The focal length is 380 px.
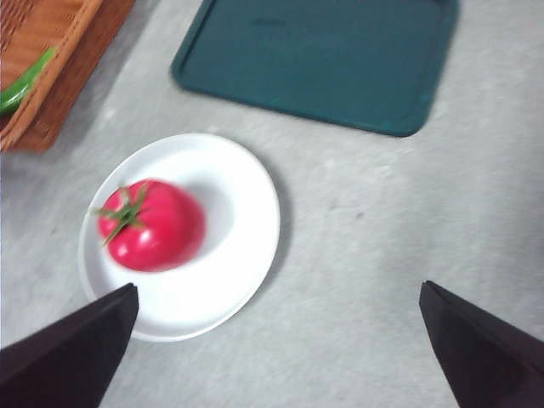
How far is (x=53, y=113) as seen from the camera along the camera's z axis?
1.330 ft

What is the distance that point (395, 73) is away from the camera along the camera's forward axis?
353mm

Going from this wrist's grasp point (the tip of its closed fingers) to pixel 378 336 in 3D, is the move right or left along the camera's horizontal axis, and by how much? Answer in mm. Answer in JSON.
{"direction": "right", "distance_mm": 74}

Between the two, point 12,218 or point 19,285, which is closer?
point 19,285

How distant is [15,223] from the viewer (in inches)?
15.62

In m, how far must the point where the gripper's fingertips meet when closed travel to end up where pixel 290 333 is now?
0.193

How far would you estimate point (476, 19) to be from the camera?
35.7 cm

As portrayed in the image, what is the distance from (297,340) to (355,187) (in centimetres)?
13.5

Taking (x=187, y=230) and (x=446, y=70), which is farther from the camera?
(x=446, y=70)

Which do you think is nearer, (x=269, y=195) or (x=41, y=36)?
(x=269, y=195)

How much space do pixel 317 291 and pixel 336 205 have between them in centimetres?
7.4

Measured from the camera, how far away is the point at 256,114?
0.376 metres

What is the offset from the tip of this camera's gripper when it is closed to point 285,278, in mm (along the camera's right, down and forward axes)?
(4, 33, 194)

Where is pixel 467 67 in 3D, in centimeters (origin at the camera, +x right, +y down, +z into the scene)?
(16.8, -12.0, 34.3)

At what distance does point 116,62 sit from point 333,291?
0.352m

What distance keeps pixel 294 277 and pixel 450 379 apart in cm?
21.3

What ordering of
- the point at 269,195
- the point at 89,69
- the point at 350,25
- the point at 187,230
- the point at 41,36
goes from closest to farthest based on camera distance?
the point at 187,230 → the point at 269,195 → the point at 350,25 → the point at 89,69 → the point at 41,36

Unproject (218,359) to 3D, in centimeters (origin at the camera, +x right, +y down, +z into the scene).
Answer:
(-4.9, 12.6, 30.8)

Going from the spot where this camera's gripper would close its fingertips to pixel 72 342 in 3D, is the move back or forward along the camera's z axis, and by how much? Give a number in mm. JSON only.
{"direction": "back", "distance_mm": 33}

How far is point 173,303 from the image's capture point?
0.327m

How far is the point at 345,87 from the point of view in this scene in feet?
1.180

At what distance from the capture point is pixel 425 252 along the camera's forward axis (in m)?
0.300

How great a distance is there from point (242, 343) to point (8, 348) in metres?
0.241

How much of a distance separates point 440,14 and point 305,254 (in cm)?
25.9

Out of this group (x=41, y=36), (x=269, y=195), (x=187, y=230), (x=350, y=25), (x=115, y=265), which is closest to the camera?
(x=187, y=230)

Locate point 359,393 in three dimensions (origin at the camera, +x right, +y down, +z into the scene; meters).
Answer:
(0.058, 0.138, 0.278)

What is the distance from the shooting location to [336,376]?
285 millimetres
